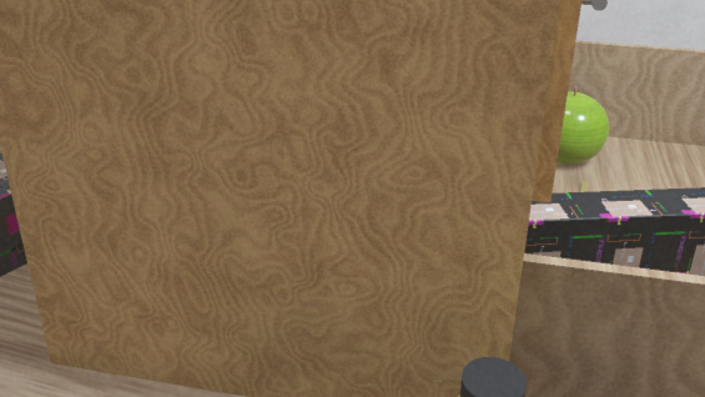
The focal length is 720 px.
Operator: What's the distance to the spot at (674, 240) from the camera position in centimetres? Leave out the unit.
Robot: 51.3
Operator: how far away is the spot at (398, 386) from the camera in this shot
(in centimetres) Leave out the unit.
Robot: 46.3
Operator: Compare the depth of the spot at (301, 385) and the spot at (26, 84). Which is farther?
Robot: spot at (301, 385)
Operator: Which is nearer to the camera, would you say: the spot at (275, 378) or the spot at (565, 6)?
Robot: spot at (565, 6)
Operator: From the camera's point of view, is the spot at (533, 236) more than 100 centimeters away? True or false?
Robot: false
